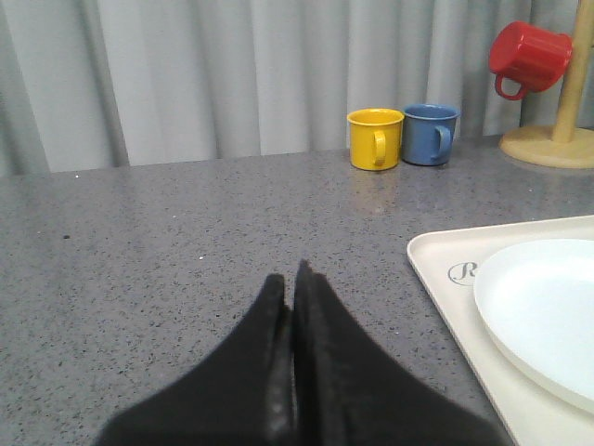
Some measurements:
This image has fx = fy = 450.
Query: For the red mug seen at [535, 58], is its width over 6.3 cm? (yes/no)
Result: Yes
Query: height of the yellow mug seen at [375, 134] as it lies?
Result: About 6.9 cm
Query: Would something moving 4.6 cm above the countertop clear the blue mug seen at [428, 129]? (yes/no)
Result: No
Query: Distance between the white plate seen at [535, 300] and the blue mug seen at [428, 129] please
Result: About 30.4 cm
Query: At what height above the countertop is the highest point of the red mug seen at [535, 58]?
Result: About 17.1 cm
